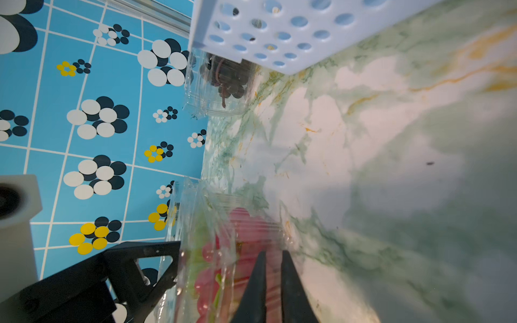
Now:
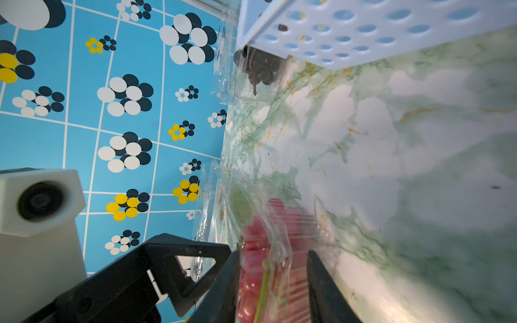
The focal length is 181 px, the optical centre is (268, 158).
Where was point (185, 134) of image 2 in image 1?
[163, 155]
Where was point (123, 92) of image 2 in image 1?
[96, 114]
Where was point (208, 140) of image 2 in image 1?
[187, 161]
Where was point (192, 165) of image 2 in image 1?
[170, 188]
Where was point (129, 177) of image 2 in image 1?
[99, 204]
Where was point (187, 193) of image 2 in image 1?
[165, 218]
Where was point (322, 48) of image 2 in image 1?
[269, 49]
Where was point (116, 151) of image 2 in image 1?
[85, 176]
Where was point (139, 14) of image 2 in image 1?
[116, 39]
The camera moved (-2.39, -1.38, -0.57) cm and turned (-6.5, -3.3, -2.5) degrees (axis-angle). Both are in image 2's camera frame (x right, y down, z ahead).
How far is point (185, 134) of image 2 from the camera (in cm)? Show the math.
Match in image 1: (163, 155)
Lens distortion: small
Corrected for the turn = (163, 155) rotated by (6.5, 3.3, 2.5) degrees = (176, 130)
Shift in x = 176 - 185 = -9 px, too small to triangulate
Depth by eye ≈ 55.8 cm
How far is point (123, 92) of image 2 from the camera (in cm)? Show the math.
Match in image 1: (96, 114)
Lens distortion: small
Corrected for the turn = (96, 114) rotated by (6.5, 3.3, 2.5) degrees = (112, 87)
Shift in x = 112 - 123 = -11 px
Pixels from centre = 112 - 268 = -156 px
Depth = (focal length * move right - pixels from centre * move ahead) / shift = (181 * (-2.39) - (-156) * (-0.57)) / (-11) = (-432.59 - 88.92) / (-11) = -521.51 / (-11) = 47.4 cm
